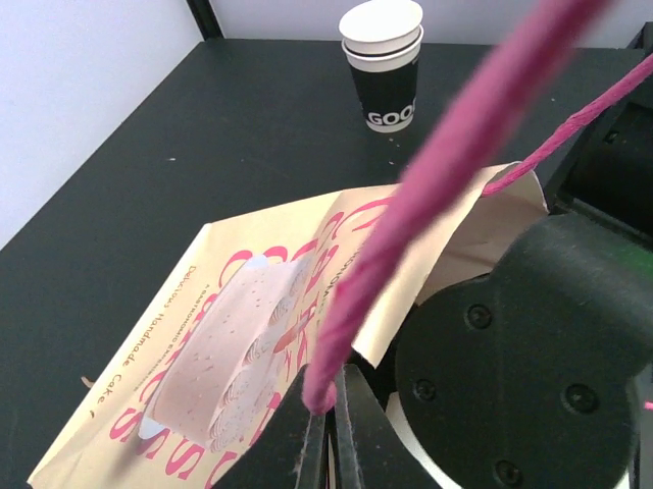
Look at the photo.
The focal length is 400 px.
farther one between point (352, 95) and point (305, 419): point (352, 95)
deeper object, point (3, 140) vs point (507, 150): point (3, 140)
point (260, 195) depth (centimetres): 48.8
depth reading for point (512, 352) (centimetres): 9.7
